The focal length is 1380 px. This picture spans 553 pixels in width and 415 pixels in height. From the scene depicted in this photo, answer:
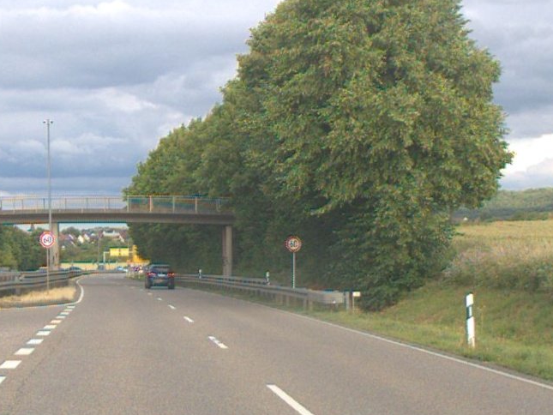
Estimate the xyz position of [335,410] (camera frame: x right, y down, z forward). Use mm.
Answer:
(634, 2099, 15055)

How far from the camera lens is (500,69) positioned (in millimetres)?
52299

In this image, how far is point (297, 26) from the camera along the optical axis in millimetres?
50245

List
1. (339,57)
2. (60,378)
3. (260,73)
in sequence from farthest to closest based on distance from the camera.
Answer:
1. (260,73)
2. (339,57)
3. (60,378)

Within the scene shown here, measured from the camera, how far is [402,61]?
50.1m

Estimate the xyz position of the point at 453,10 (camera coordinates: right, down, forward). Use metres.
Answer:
(6.78, -7.19, 54.32)

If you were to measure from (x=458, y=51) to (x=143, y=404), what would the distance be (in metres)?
37.3

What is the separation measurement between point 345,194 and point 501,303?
12065mm

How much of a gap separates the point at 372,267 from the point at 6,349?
27186 mm

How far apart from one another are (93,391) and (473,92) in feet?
118

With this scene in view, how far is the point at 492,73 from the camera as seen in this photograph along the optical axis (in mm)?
52185

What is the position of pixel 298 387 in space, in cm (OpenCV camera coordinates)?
(28, 216, 1750)

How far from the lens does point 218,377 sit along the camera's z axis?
62.1 feet

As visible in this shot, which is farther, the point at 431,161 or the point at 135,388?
the point at 431,161

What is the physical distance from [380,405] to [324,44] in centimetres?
3498

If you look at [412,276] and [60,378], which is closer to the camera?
[60,378]

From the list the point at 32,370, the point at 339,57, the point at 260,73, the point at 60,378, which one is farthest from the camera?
the point at 260,73

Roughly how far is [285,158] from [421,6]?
298 inches

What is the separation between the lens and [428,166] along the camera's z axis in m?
49.5

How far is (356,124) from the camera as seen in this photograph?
47.5 meters

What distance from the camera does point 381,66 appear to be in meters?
50.3

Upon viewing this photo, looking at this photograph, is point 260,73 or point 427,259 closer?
point 427,259

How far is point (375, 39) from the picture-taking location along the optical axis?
48796 mm
